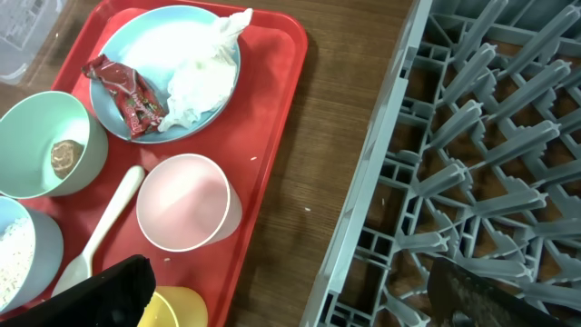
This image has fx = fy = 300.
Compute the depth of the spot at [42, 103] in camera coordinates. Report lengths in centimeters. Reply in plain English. Looks like 32.3 cm.
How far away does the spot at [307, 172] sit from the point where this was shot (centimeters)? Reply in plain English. Depth: 31.3 cm.
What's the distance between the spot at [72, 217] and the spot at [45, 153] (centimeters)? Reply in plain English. It's about 8.5 cm.
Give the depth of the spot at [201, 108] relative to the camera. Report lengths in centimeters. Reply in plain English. I'd say 32.3 cm.
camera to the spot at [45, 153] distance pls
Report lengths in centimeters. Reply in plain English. Maybe 34.2 cm.
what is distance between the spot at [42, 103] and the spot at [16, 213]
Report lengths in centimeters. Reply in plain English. 12.4 cm or so.
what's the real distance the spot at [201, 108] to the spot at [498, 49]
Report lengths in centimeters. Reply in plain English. approx 33.2 cm
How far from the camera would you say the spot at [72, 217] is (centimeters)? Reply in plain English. It's 32.6 cm away.
